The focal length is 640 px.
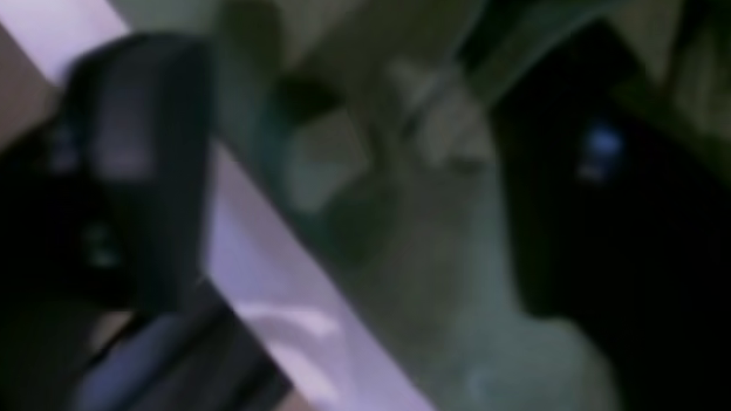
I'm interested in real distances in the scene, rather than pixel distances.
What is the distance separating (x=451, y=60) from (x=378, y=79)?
16 millimetres

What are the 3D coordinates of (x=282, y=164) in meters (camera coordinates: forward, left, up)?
(0.147, 0.019, 0.010)

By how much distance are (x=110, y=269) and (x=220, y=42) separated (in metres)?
0.069

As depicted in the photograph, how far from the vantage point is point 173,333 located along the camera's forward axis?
25.4 centimetres

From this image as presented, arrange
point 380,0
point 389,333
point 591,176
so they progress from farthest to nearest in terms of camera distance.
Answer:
1. point 389,333
2. point 380,0
3. point 591,176

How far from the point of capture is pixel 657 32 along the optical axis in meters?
0.095

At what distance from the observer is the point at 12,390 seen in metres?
0.072

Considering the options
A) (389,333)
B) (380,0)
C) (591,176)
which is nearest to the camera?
(591,176)

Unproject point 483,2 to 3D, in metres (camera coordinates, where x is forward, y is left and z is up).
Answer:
(0.105, -0.020, 0.034)

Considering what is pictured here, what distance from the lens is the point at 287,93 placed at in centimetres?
13.7

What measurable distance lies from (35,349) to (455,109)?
77 mm

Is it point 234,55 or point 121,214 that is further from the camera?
point 234,55

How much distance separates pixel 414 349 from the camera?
0.513 ft

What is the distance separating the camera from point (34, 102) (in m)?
1.352

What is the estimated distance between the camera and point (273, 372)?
0.898 feet

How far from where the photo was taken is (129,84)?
0.079 metres

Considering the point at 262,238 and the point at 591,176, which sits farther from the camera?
the point at 262,238

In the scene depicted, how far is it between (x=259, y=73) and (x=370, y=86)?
0.028 m

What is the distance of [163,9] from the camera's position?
14.2cm

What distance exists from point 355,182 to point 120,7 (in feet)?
0.233

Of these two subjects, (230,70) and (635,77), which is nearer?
(635,77)

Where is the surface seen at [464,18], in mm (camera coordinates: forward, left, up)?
(108, -17, 32)

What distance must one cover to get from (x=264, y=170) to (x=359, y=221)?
2.6 cm
